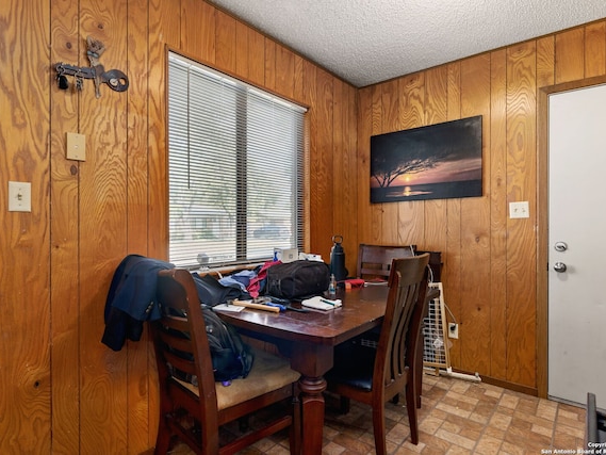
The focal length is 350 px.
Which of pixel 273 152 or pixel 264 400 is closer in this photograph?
pixel 264 400

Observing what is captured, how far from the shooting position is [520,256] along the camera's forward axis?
2.48 m

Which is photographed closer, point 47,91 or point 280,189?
point 47,91

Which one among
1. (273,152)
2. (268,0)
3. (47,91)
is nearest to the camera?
(47,91)

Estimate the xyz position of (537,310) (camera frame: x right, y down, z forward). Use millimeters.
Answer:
(1591, 565, 2413)

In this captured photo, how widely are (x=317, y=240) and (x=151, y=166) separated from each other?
1446 mm

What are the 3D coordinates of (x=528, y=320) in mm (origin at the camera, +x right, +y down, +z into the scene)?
(1556, 640, 2447)

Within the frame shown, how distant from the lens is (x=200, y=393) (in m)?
1.23

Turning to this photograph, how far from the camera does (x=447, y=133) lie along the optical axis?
2.77m

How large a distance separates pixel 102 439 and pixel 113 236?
3.04 feet

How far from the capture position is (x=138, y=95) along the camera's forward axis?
5.53 feet

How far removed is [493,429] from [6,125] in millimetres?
2749

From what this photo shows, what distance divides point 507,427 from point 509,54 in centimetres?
243

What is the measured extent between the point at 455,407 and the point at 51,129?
2.64m

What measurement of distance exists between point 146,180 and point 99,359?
863mm

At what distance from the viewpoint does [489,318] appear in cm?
261

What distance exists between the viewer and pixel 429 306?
2737 mm

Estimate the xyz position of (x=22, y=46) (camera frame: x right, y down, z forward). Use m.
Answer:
(-1.09, -0.71, 1.32)

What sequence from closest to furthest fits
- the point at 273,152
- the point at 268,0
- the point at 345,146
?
the point at 268,0
the point at 273,152
the point at 345,146

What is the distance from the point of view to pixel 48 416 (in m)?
1.39

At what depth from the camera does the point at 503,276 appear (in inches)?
100

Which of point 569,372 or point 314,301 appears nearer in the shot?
point 314,301

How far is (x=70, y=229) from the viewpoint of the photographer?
1456 millimetres
